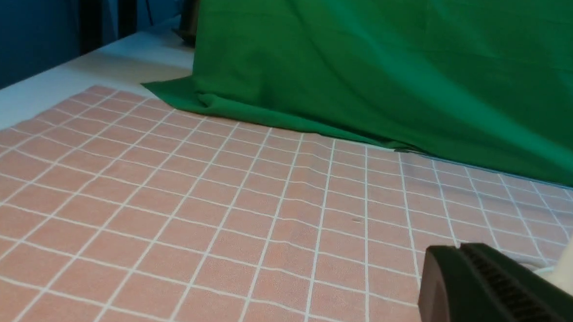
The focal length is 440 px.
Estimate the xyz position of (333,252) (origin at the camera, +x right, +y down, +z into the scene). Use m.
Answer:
(0.046, 0.089, 0.426)

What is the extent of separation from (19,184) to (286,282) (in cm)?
28.6

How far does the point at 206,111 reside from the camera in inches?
26.12

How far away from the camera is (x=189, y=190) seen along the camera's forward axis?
0.481m

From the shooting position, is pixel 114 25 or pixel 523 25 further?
pixel 114 25

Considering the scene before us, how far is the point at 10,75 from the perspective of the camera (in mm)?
895

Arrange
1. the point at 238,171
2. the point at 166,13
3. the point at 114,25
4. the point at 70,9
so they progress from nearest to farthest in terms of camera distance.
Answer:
the point at 238,171 < the point at 70,9 < the point at 114,25 < the point at 166,13

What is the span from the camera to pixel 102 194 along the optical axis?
45.1 centimetres

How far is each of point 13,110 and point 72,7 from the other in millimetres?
545

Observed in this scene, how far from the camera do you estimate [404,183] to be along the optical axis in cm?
57.4

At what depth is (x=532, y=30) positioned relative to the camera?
58.2 cm

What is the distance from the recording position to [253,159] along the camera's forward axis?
22.32 inches

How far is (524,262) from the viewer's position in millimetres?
451

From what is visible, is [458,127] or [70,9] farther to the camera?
[70,9]

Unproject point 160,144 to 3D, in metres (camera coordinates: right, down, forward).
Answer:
(-0.160, -0.020, 0.562)

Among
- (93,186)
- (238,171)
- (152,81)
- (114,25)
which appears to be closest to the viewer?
(93,186)

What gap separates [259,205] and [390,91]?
28.4 cm

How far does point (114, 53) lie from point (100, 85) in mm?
183

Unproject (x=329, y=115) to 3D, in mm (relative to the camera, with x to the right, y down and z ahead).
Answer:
(65, -70, 672)

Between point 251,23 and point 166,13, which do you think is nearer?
point 251,23

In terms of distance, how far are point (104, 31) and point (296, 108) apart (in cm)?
66.5

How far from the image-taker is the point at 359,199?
1.713 ft

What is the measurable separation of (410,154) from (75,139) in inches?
18.03
